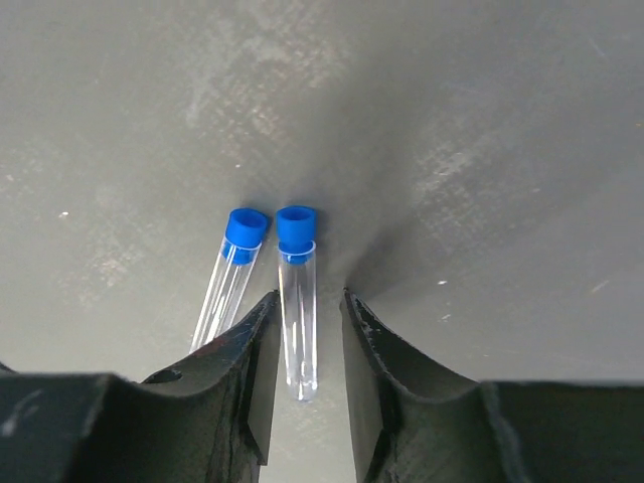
camera range to the surface at (541, 298): 14.2 centimetres
the surface at (363, 147) z-depth: 12.2 centimetres
camera range to the surface at (425, 288): 14.5 centimetres
